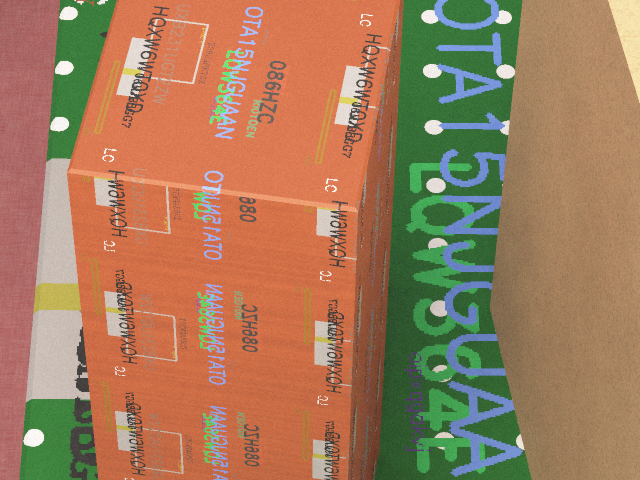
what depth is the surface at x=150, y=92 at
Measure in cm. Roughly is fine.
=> Approximately 61 cm
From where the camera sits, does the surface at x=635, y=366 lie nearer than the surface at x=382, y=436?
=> Yes
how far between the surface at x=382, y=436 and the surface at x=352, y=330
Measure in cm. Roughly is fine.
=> Approximately 18 cm
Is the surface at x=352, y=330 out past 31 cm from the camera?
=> Yes
